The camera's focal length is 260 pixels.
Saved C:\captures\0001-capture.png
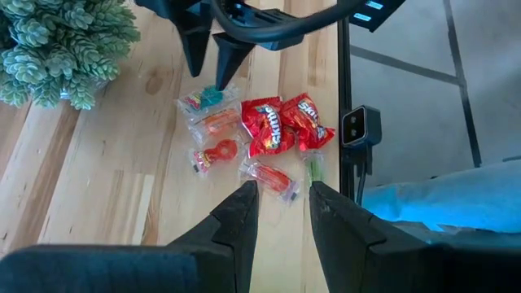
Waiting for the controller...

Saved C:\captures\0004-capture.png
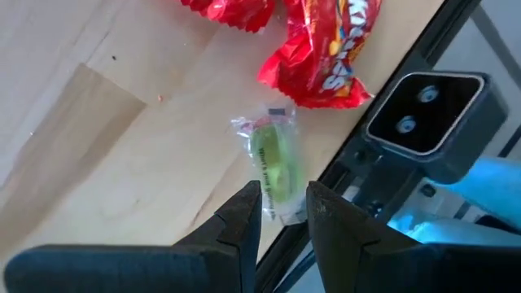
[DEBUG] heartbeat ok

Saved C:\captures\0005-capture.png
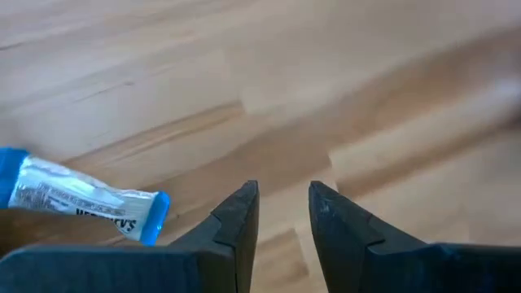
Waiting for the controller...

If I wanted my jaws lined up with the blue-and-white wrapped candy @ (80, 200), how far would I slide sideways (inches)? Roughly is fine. 4in to the left
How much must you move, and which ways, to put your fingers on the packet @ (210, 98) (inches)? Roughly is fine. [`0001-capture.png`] 3in to the left, 0in up, 9in forward
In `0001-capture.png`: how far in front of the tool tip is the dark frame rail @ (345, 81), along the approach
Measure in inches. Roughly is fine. 13in
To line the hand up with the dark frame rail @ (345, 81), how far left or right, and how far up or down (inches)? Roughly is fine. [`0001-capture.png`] 5in to the right, 1in up
